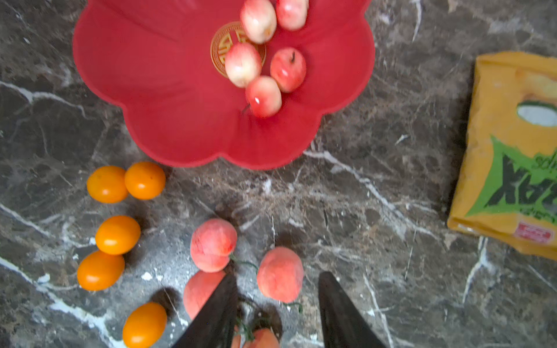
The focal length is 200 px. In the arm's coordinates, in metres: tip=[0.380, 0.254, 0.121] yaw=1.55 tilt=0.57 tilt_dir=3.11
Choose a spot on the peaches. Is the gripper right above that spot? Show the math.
Peaches: pixel (213, 244)
Going straight down, the gripper lands at: (277, 237)
Offset right in the picture ≈ -0.054 m
Offset up in the picture ≈ 0.002 m
Picture right, in the arm's axes = (cos(yaw), sin(yaw)) = (cos(1.55), sin(1.55)) = (0.021, 1.000)
Picture up, in the arm's axes = (-sin(yaw), cos(yaw)) = (-1.000, 0.021)
Move = offset right * picture right + offset up * picture up = -0.054 * (0.021, 1.000) + 0.002 * (-1.000, 0.021) = (-0.003, -0.054) m
New position = tip + move = (0.380, 0.254) + (-0.003, -0.054) = (0.377, 0.200) m
Distance to move = sqrt((-0.003)^2 + (-0.054)^2) = 0.054 m
Lined up (within 0.02 m)? 0.054 >= 0.02, so no
